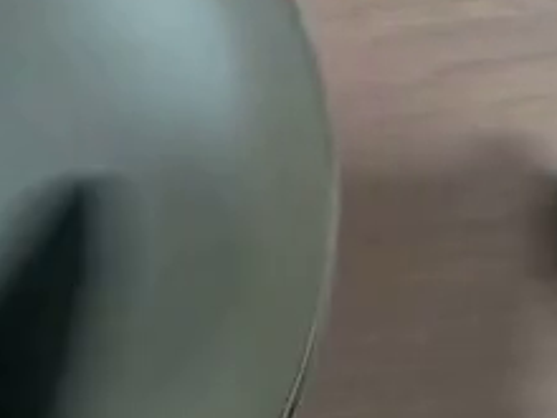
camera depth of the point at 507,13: 14.1 cm
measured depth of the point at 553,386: 12.7 cm
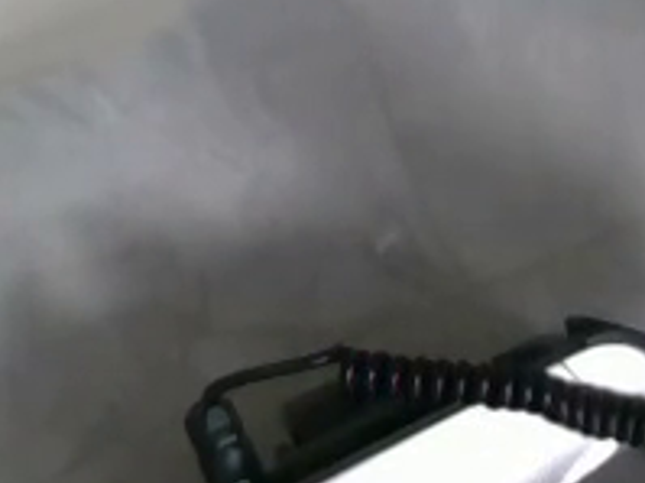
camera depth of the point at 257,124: 67.8 cm
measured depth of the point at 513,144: 71.1 cm
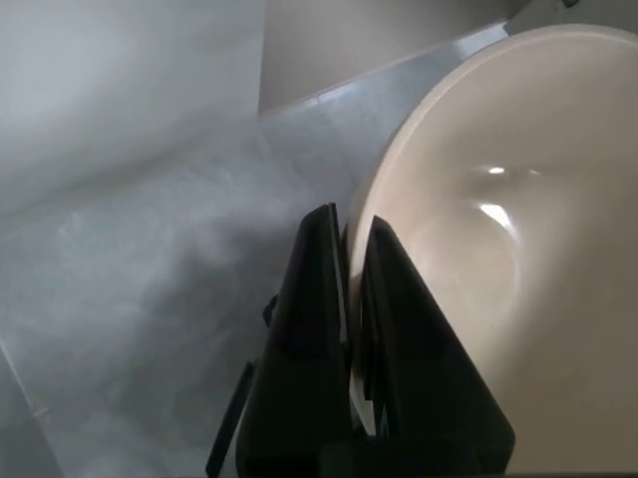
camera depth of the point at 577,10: 51.1 cm
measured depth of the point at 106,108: 28.4 cm
